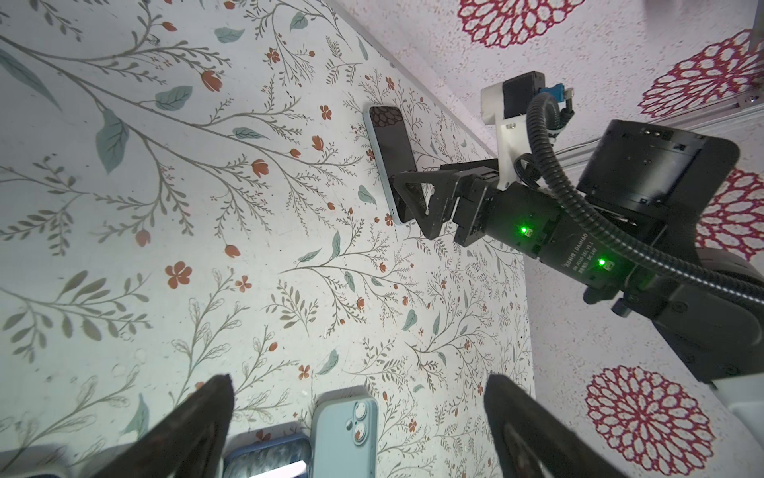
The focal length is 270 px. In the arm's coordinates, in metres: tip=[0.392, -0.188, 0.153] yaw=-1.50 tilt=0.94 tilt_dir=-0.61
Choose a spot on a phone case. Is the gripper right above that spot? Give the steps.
Phone case: pixel (343, 432)
Spot straight below the gripper: (226, 343)
Offset right in the image ≈ 0.115 m
Offset up in the image ≈ -0.088 m
Image right, in the arm's axes = (cos(yaw), sin(yaw)) = (cos(-1.50), sin(-1.50)) = (0.071, -0.997)
Image up, in the arm's axes = (-sin(yaw), cos(yaw)) = (0.997, 0.071)
Move = offset right × image right + offset up × image up = 0.115 × (0.071, -0.997) + (-0.088) × (0.997, 0.071) = (-0.080, -0.121) m
Goal = tip + move = (0.392, -0.188) + (-0.080, -0.121) = (0.312, -0.309) m
Length of the move = √((-0.080)² + (-0.121)²) = 0.145 m
Lined up (within 0.02 m)? 0.145 ≥ 0.02, so no
